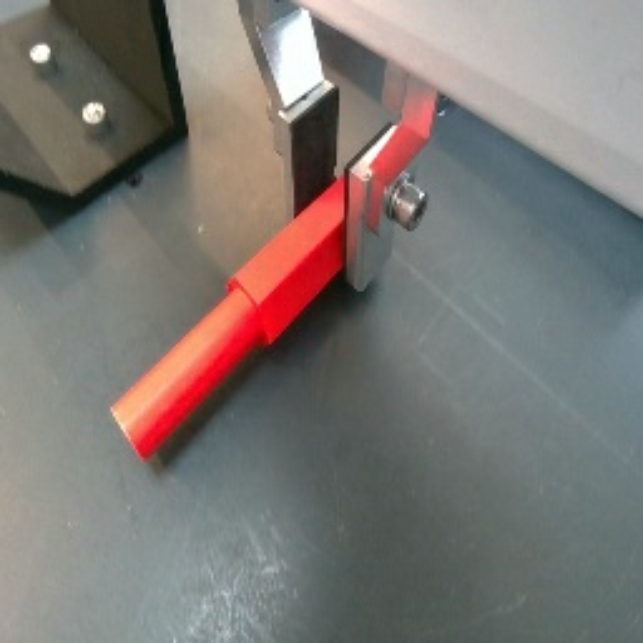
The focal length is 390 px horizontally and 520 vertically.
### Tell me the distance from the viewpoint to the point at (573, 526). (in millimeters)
116 millimeters

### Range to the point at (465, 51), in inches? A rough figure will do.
3 inches

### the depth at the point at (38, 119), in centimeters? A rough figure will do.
18 centimeters

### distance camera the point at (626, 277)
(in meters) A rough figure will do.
0.16 meters

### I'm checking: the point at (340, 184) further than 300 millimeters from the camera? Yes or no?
no

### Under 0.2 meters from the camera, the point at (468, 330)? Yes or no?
yes

